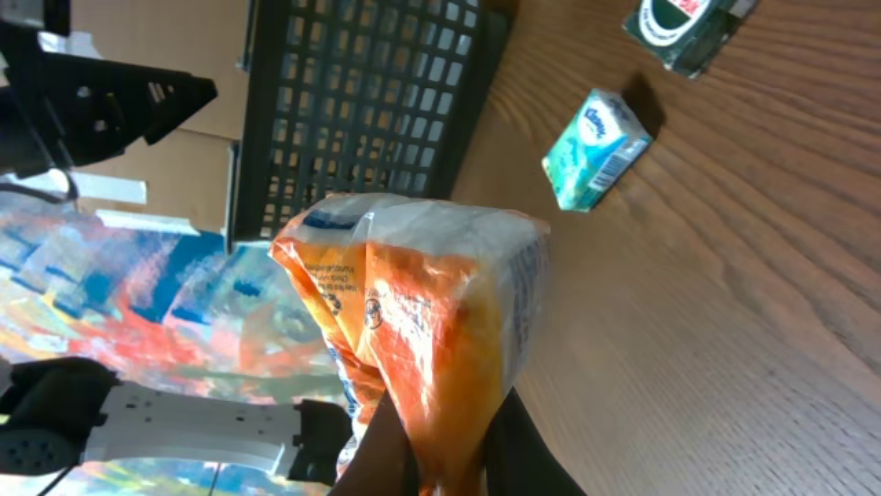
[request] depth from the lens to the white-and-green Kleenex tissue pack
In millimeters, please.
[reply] 294 mm
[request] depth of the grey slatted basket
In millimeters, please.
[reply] 495 mm
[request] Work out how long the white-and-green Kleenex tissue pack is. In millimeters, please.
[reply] 74 mm
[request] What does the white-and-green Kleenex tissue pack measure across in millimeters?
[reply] 52 mm
